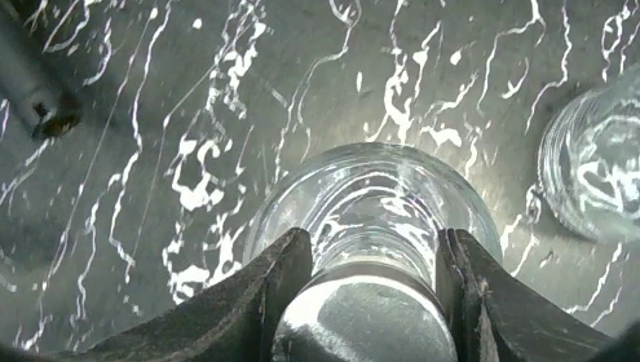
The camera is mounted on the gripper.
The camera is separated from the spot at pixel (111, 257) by three hundred forty-seven millimetres.
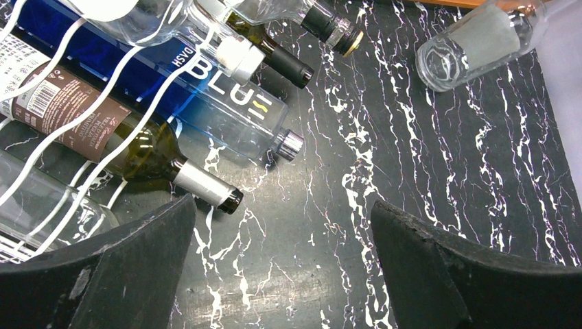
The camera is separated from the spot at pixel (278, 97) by four hundred nine millimetres.
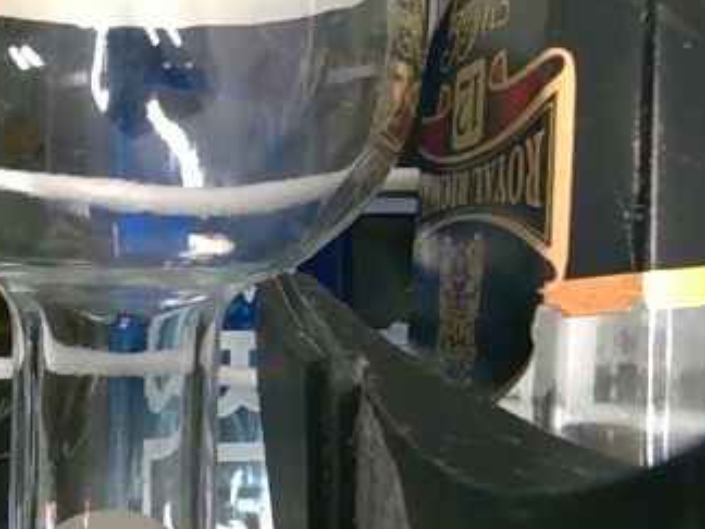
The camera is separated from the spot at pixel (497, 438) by eighty-five millimetres.
